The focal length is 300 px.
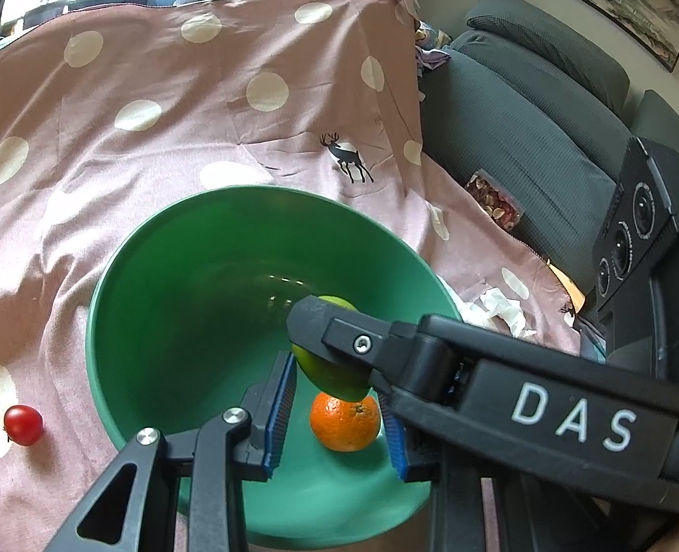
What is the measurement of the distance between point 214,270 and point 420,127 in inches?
20.01

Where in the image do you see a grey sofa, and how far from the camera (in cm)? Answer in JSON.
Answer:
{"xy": [523, 129], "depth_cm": 50.1}

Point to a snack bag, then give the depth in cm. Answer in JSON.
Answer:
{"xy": [494, 202], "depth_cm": 47.7}

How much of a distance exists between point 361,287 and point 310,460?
0.416ft

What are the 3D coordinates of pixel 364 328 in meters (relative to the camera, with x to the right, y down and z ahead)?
(0.007, 0.015, 0.084)

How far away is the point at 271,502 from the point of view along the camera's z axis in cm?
11.7

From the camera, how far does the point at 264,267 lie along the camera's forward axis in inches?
8.19

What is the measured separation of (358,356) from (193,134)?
37.1 centimetres

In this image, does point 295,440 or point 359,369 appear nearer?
point 359,369

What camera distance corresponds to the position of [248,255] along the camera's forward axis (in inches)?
7.87

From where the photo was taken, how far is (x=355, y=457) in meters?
0.154

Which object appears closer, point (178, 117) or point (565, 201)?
point (178, 117)

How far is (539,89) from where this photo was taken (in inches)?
20.44

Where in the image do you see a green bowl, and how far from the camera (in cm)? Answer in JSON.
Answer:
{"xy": [155, 308], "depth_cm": 14.4}

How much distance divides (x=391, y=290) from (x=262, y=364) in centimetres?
10.2

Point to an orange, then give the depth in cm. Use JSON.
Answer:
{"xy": [345, 422], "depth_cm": 14.6}

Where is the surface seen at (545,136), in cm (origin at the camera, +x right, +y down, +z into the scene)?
(45.4, -31.4, 48.8)

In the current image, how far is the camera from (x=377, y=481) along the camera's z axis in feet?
0.437

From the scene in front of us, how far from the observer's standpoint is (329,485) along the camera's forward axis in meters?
0.139

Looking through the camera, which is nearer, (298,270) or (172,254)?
(172,254)

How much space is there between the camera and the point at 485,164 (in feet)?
1.673
